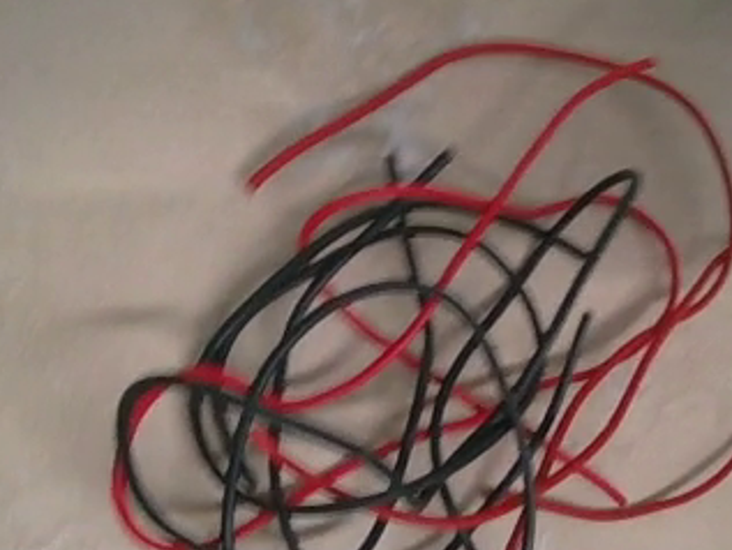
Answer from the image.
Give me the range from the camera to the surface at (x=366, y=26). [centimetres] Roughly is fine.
25
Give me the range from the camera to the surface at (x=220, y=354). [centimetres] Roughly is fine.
23
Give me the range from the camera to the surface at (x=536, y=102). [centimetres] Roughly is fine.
28
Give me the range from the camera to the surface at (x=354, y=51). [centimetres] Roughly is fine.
25
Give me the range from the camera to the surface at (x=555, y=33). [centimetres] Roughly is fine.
28
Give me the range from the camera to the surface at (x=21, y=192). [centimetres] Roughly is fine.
20
